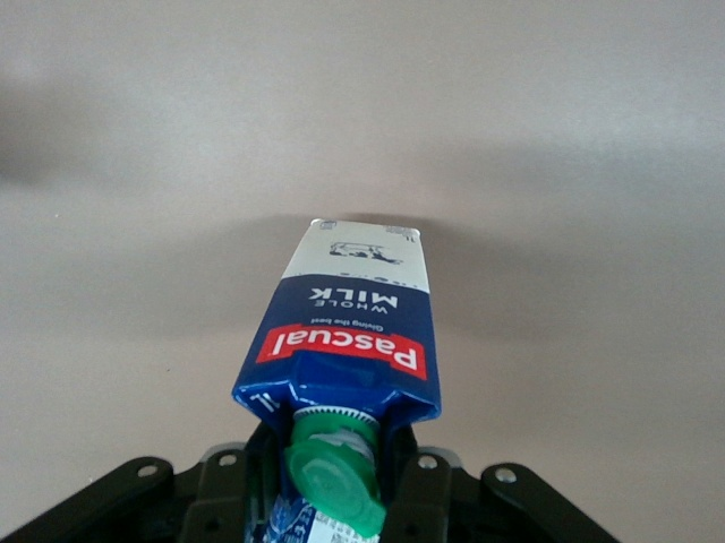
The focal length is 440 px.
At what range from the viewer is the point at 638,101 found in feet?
1.101

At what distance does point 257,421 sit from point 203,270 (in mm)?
153

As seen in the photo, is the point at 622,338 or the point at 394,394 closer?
the point at 394,394

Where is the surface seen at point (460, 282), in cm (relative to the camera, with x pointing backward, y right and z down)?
(-37.6, 8.1, 0.5)

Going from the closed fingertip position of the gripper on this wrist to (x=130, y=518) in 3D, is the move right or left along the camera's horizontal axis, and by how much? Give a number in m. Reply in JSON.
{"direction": "left", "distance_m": 0.044}

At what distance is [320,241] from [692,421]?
0.412 m

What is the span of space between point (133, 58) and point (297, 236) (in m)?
0.180

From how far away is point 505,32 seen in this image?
32.2cm

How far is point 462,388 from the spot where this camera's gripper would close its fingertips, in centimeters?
26.4

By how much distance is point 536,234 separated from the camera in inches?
14.37

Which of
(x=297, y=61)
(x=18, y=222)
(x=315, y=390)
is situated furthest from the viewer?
(x=18, y=222)

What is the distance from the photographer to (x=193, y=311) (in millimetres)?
383

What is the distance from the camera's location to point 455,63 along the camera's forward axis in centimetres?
32.8

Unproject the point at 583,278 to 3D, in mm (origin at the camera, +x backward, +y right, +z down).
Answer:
(-375, 187, 2)

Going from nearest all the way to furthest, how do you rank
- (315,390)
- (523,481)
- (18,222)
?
1. (523,481)
2. (315,390)
3. (18,222)

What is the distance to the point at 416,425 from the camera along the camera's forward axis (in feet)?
1.366

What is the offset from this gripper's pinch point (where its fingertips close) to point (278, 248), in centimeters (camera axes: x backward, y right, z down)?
(-20.4, -6.3, -8.6)

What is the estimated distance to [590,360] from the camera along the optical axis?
0.397m

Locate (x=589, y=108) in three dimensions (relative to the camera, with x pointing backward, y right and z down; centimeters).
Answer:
(-33.7, 17.3, -13.0)

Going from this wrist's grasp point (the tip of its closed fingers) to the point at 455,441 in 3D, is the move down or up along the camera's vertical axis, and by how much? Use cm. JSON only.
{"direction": "down", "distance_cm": 9.8}

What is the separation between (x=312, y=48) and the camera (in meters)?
0.325

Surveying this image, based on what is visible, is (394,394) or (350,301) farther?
(350,301)

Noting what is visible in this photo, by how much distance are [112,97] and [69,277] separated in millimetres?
156

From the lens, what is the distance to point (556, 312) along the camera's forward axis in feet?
1.260

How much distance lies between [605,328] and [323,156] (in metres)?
0.287

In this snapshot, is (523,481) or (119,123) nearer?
(523,481)

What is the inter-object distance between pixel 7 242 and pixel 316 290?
13.17 inches
